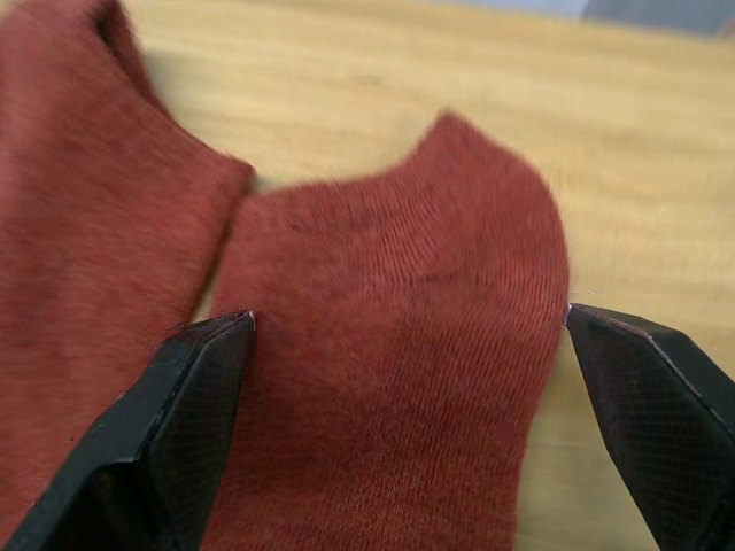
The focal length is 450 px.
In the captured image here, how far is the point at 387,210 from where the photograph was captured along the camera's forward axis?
11.6 cm

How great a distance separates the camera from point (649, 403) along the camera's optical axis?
7.3 centimetres

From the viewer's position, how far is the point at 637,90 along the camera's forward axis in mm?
162

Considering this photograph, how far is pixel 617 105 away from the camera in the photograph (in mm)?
157

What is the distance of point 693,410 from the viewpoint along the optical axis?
0.209ft

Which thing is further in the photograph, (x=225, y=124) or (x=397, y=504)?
(x=225, y=124)

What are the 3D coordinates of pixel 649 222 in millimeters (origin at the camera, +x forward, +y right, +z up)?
(135, 86, 15)

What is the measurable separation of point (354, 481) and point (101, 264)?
0.262ft

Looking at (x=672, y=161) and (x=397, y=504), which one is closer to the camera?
(x=397, y=504)

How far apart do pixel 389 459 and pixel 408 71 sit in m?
0.131

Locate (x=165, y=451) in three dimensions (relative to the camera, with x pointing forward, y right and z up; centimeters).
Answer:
(6.1, -2.8, -2.5)

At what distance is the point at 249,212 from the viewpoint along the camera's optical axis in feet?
0.383

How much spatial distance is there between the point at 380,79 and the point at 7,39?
0.111 metres

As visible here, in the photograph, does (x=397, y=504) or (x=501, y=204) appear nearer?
(x=397, y=504)

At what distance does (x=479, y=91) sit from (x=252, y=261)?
10.2 cm

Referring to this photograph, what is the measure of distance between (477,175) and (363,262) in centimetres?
4.3

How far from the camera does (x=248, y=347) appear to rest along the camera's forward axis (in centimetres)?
8.9

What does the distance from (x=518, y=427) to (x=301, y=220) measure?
0.230 feet

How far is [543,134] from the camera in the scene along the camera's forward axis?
147 mm

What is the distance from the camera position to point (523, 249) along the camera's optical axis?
0.113 metres

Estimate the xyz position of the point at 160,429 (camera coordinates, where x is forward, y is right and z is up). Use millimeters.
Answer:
(60, -28, -22)
